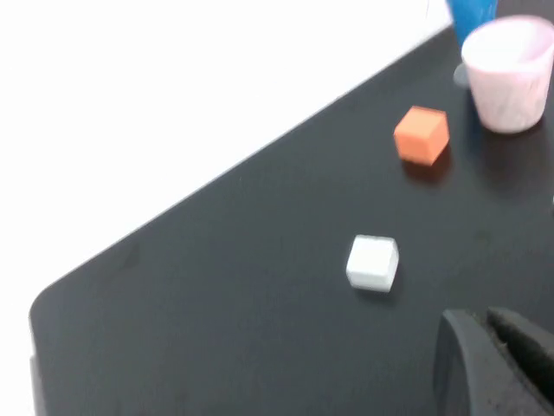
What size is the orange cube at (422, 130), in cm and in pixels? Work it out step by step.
Physical size ≈ 5.6 cm
Endpoints: (416, 163), (427, 108)
Size in the image = √((427 − 416)² + (163 − 108)²) = 56 px
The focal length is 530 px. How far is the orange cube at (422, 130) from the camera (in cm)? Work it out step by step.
Distance from the camera = focal length × physical size / size in the image = 530 × 5.6 / 56 = 53.0 cm
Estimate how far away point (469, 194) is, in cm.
48.4
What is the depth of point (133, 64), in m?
0.510
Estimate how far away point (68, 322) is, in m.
0.549
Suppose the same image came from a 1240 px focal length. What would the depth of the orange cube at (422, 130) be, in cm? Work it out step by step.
Distance from the camera = focal length × physical size / size in the image = 1240 × 5.6 / 56 = 124.0 cm
